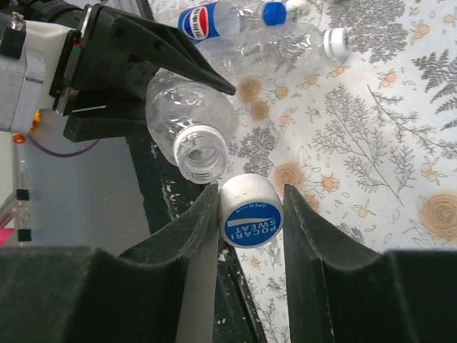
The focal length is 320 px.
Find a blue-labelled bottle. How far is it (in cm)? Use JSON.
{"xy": [230, 16], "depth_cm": 43.4}
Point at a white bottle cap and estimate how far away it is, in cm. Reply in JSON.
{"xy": [250, 206], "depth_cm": 12.8}
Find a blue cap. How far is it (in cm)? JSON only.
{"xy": [274, 16], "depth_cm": 40.7}
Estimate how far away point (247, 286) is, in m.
0.395
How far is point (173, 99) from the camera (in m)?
0.210
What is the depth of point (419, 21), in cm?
34.4
